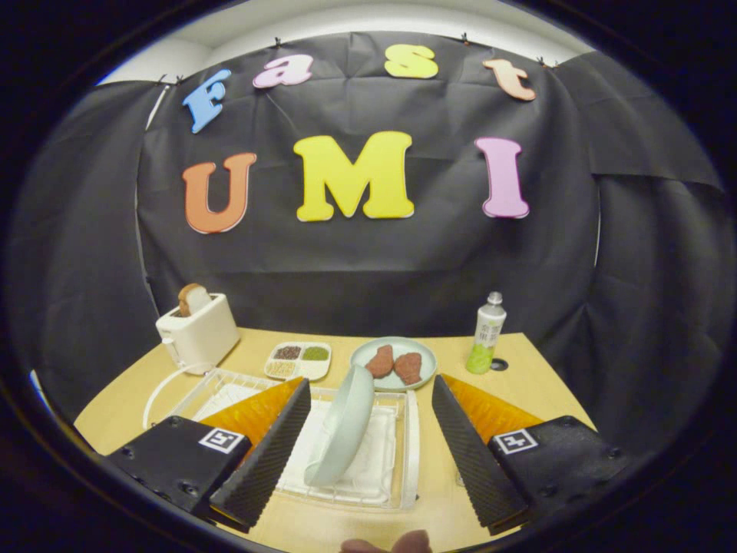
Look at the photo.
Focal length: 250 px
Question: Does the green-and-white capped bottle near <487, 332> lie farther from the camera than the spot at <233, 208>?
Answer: no

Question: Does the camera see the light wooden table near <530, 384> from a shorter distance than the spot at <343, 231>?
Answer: yes

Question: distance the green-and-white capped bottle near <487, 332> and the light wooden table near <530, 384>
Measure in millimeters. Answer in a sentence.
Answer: Taking depth into account, the green-and-white capped bottle near <487, 332> and the light wooden table near <530, 384> are 190 millimeters apart.

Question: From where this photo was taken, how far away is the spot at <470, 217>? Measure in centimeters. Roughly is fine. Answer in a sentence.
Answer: In camera coordinates, the spot at <470, 217> has a depth of 69 centimeters.

